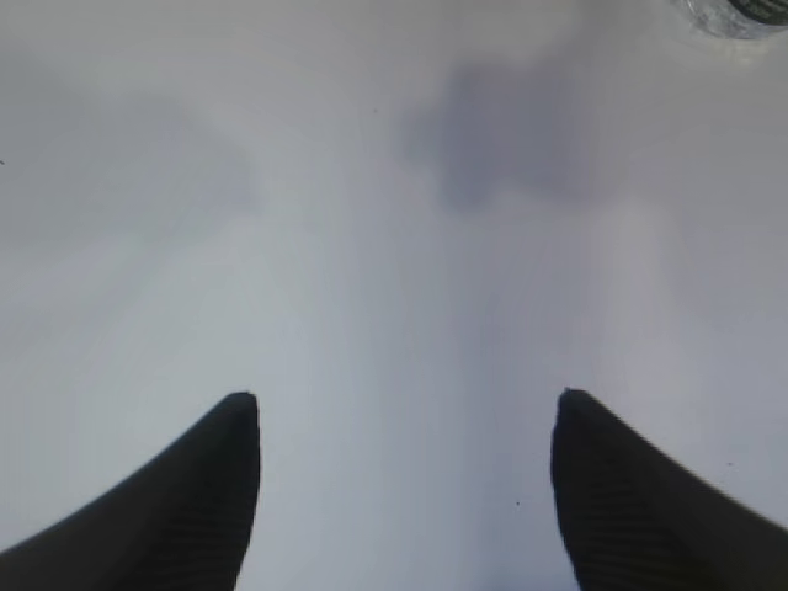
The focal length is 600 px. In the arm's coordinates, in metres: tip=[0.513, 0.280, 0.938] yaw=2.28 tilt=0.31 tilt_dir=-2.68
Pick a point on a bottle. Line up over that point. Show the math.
Bottle: pixel (734, 19)
Spot straight below the gripper: (373, 320)
Error right in the image ~ 0.153 m
Error up in the image ~ 0.134 m
Image right, in the arm's axes = (cos(yaw), sin(yaw)) = (cos(2.28), sin(2.28)) = (-0.651, 0.759)
Image up, in the arm's axes = (-sin(yaw), cos(yaw)) = (-0.759, -0.651)
Move = error right * image right + error up * image up = 0.153 * (-0.651, 0.759) + 0.134 * (-0.759, -0.651) = (-0.201, 0.029) m
Goal = tip + move = (0.513, 0.280) + (-0.201, 0.029) = (0.312, 0.309) m
Distance to move = sqrt((-0.201)**2 + 0.029**2) = 0.203 m
Lined up before moving (within 0.02 m)? 0.203 >= 0.02, so no
